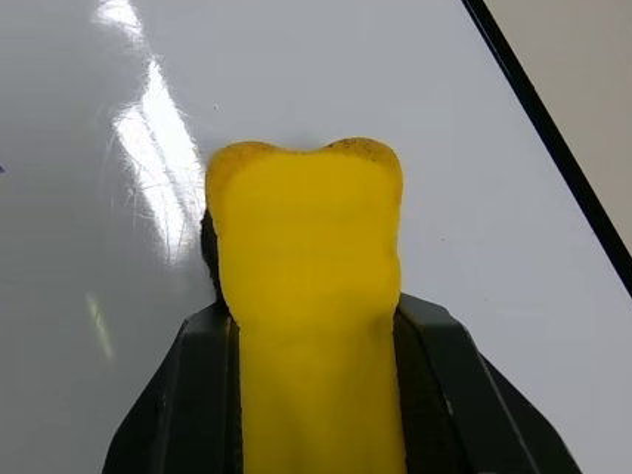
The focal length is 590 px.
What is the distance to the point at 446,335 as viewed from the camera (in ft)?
0.274

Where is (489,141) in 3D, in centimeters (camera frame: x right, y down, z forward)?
(3.6, -2.0, 12.6)

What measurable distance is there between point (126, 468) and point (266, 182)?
1.92 inches

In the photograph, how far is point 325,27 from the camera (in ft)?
0.420

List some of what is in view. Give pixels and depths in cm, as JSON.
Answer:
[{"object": "eraser", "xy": [312, 355], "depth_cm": 8.5}]

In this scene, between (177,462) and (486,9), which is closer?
(177,462)

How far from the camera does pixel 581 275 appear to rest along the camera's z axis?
0.123 m

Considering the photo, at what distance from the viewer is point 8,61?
0.378ft

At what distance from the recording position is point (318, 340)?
3.36 inches

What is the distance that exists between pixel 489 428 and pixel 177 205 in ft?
0.238

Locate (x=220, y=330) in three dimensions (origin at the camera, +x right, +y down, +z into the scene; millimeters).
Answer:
(-14, 14, 84)

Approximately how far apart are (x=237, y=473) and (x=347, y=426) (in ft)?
0.067

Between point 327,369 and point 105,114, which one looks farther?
point 105,114

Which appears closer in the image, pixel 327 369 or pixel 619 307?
pixel 327 369

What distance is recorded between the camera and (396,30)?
0.130 metres

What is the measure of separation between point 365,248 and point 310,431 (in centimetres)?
2.9

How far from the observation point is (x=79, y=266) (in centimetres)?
10.9

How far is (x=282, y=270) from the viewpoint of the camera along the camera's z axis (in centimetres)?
8.9
